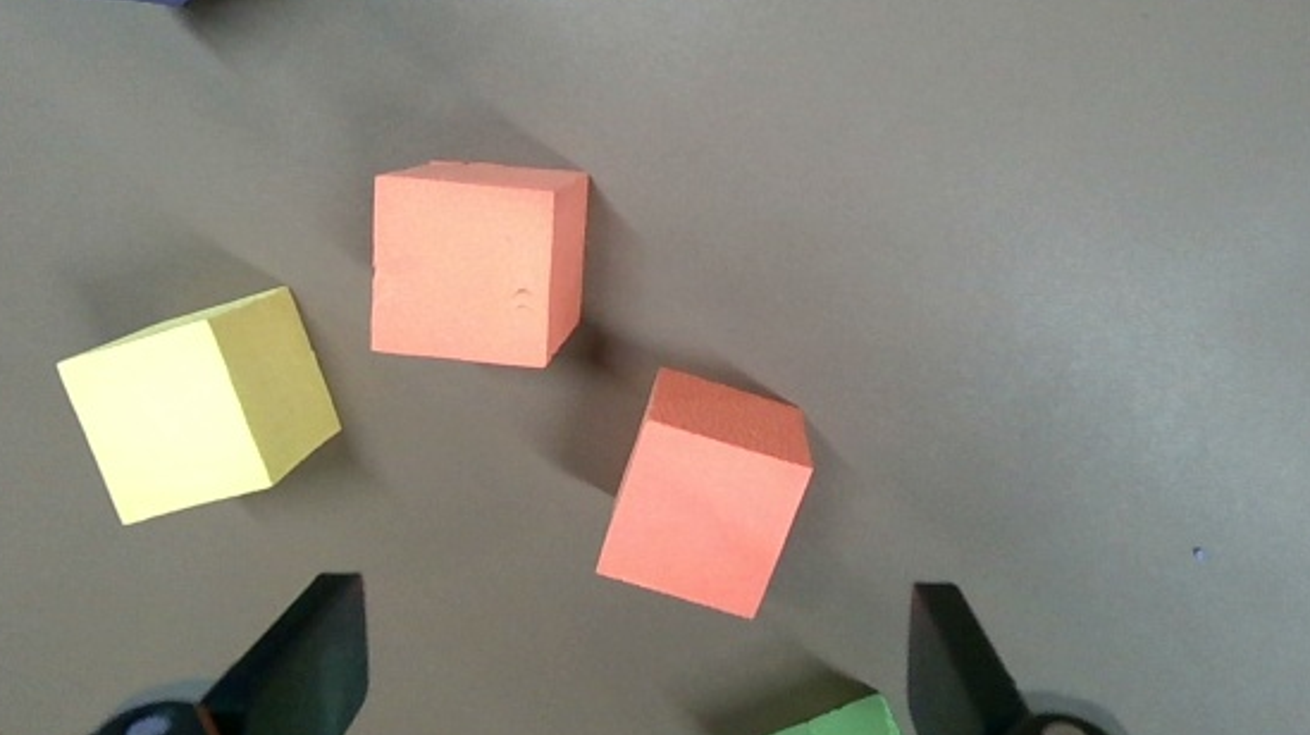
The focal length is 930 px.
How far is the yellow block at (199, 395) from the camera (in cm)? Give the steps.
Physical size ≈ 6.6 cm
Endpoints: (171, 321), (238, 497)
Size in the image = √((238 − 171)² + (497 − 321)²) = 188 px
Depth = focal length × physical size ÷ size in the image = 930 × 6.6 ÷ 188 = 32.6 cm
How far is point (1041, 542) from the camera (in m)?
0.382
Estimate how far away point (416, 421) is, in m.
0.382
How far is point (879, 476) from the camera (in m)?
0.378
